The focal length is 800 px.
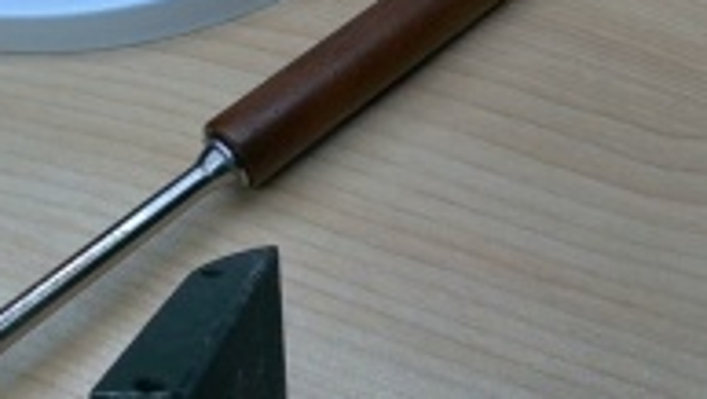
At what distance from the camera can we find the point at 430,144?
0.189 m

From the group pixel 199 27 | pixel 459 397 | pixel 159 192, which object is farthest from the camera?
pixel 199 27

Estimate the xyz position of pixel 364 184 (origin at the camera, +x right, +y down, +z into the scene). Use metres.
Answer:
(0.003, -0.003, 0.184)

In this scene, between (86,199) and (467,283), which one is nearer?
(467,283)

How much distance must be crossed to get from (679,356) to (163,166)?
12.3 centimetres

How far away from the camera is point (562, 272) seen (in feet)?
0.542

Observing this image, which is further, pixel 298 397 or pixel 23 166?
pixel 23 166

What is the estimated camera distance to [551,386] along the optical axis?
5.93 inches

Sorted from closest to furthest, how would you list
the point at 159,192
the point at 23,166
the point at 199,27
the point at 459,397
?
the point at 459,397
the point at 159,192
the point at 23,166
the point at 199,27

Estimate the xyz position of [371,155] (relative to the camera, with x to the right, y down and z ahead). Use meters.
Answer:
(0.005, -0.010, 0.188)

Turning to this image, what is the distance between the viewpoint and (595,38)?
0.667 feet

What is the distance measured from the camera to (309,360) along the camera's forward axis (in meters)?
0.160

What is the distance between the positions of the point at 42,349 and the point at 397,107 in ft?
0.313

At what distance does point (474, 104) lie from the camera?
0.195 metres

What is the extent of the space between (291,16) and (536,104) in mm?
71

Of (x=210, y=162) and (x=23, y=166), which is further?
(x=23, y=166)

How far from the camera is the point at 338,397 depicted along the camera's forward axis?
155mm

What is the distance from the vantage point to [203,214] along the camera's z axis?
18.4 cm

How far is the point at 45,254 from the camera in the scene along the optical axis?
182mm

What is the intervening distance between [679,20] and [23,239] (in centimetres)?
16.9

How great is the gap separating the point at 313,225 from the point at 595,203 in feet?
0.207

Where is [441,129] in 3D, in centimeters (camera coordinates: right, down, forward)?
(2.1, -1.6, 19.1)
